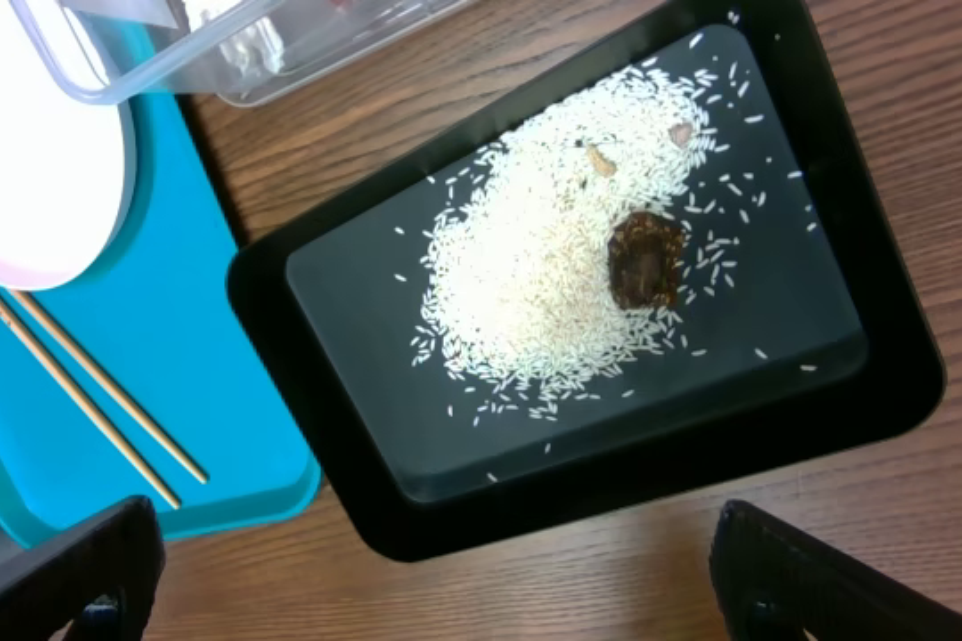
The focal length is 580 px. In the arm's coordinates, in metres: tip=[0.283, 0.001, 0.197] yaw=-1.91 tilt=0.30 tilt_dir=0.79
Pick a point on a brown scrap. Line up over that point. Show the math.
Brown scrap: at (645, 246)
Going straight down, the gripper lands at: (546, 272)
Gap right in the picture ≈ 0.044 m
Gap up in the picture ≈ 0.017 m
Picture right, in the arm's axes = (cos(yaw), sin(yaw)) = (cos(-1.91), sin(-1.91)) = (-0.333, -0.943)
Picture up, in the arm's axes = (-sin(yaw), cos(yaw)) = (0.943, -0.333)
Move = gap right * picture right + gap up * picture up = 0.044 * (-0.333, -0.943) + 0.017 * (0.943, -0.333) = (0.001, -0.047) m
New position = tip + move = (0.283, 0.001) + (0.001, -0.047) = (0.284, -0.046) m
Distance to move = sqrt(0.001^2 + (-0.047)^2) = 0.047 m
Lined up before moving (within 0.02 m)? 0.047 >= 0.02, so no
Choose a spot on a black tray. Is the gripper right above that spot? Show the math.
Black tray: at (733, 415)
Going straight down, the gripper lands at: (546, 272)
Gap right in the picture ≈ 0.092 m
Gap up in the picture ≈ -0.063 m
Picture right, in the arm's axes = (cos(yaw), sin(yaw)) = (cos(-1.91), sin(-1.91)) = (-0.333, -0.943)
Picture up, in the arm's axes = (-sin(yaw), cos(yaw)) = (0.943, -0.333)
Move = gap right * picture right + gap up * picture up = 0.092 * (-0.333, -0.943) + (-0.063) * (0.943, -0.333) = (-0.090, -0.066) m
New position = tip + move = (0.283, 0.001) + (-0.090, -0.066) = (0.193, -0.065) m
Distance to move = sqrt((-0.090)^2 + (-0.066)^2) = 0.112 m
Lined up (within 0.02 m)? 0.112 >= 0.02, so no
